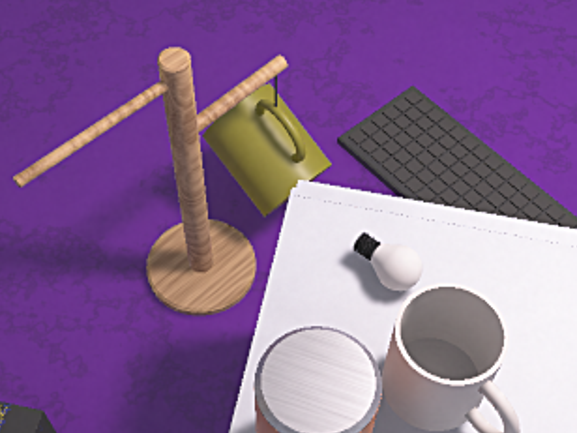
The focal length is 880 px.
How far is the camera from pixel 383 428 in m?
0.600

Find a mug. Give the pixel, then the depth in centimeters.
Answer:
(450, 349), 63.0 centimeters

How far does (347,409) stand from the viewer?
49.2cm

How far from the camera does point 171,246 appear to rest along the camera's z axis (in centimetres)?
97.8

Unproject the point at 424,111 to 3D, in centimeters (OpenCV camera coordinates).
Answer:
(16.7, -12.8, 109.0)

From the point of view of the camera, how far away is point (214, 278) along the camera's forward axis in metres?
0.956

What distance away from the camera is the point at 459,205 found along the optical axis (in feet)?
3.320

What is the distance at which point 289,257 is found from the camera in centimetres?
67.6

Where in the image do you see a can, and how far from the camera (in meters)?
(315, 409), 0.491 meters

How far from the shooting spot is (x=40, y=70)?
114.0cm

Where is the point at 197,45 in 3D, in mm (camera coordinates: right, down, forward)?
(-119, -222, 1169)

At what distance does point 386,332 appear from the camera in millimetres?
641
